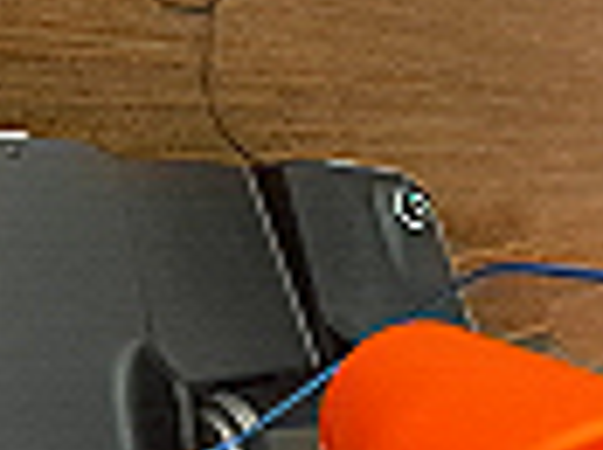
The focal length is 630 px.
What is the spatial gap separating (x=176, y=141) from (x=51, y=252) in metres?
0.29

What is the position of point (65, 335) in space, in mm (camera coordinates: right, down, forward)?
(-182, 85, 467)

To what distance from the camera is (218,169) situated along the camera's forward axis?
0.71 metres

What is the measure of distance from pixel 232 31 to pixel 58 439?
0.61 meters

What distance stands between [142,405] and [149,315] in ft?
0.34

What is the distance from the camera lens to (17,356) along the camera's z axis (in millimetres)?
443

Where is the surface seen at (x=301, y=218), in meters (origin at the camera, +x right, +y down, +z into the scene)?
(-0.001, -0.007, 0.678)

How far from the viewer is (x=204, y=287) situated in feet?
1.99

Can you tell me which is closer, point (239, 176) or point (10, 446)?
point (10, 446)

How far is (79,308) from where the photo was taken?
481 mm

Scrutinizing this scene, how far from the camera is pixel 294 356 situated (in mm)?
627

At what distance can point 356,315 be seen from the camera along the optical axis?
2.191 ft

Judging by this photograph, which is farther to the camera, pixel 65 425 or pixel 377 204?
pixel 377 204

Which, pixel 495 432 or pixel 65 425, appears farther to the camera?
pixel 65 425

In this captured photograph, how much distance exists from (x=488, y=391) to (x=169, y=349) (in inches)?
17.02

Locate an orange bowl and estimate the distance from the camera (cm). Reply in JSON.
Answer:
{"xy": [537, 439], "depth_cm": 12.7}

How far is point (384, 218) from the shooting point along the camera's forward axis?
0.76 meters

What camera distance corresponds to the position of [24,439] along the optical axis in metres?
0.42
